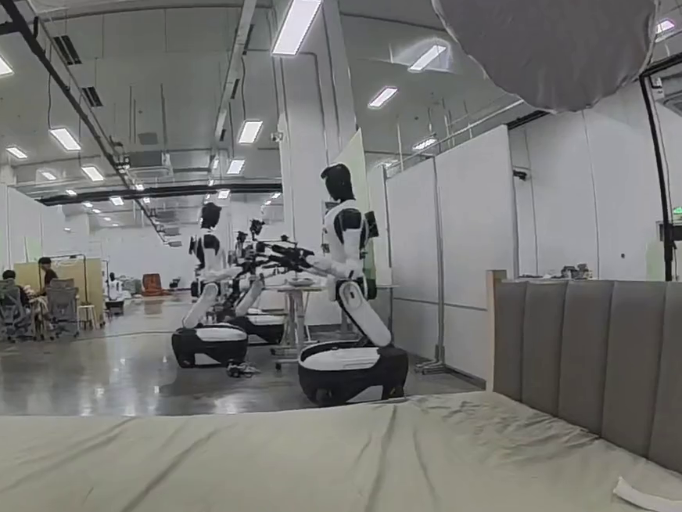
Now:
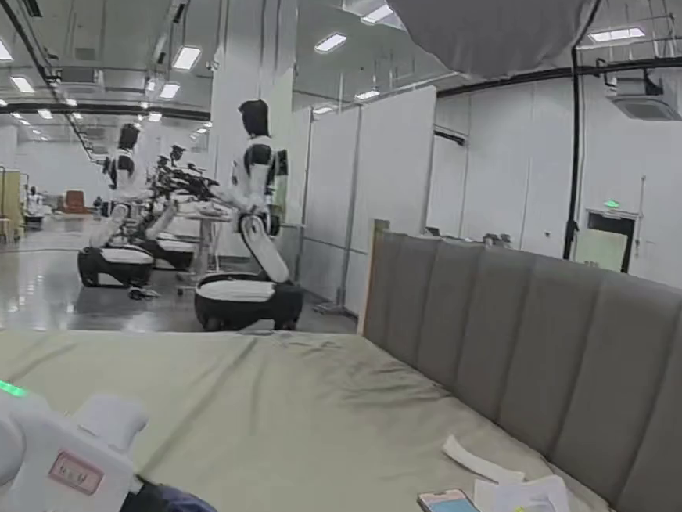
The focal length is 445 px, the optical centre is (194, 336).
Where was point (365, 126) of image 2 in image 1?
[442, 177]
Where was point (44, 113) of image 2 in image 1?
[115, 200]
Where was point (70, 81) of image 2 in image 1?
[138, 166]
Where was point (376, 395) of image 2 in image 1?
[533, 449]
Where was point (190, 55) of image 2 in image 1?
[253, 129]
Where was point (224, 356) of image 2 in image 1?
[373, 430]
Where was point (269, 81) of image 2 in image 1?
[335, 143]
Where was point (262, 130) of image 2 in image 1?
[347, 194]
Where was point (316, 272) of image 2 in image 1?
[411, 332]
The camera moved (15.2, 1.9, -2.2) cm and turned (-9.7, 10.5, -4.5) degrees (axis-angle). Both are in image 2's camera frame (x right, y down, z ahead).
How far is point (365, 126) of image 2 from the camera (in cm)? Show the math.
Match in image 1: (442, 177)
Lens distortion: too large to triangulate
Depth by eye ≈ 325.3 cm
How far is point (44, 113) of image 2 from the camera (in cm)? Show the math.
Match in image 1: (115, 200)
Lens distortion: too large to triangulate
Depth by eye ≈ 758.7 cm
